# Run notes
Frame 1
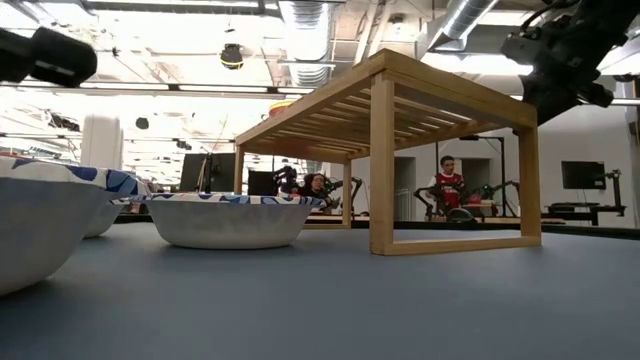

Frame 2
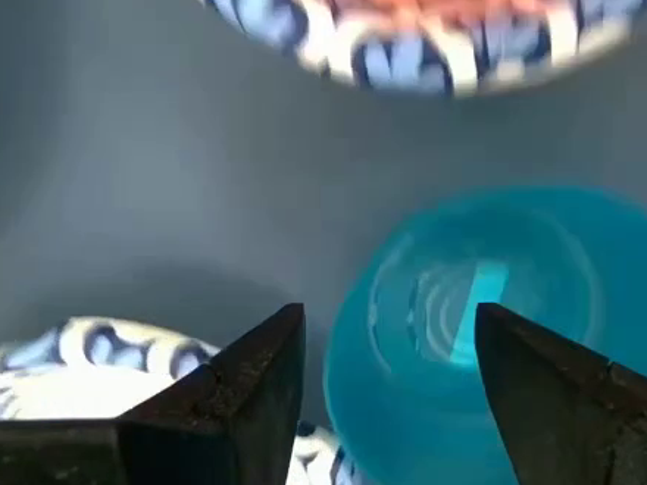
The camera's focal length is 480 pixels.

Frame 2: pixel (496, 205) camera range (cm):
17.5
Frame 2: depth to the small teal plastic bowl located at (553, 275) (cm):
18.2
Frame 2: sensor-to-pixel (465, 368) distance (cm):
19.4
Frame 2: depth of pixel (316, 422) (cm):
20.1
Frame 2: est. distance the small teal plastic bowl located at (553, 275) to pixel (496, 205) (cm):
3.8
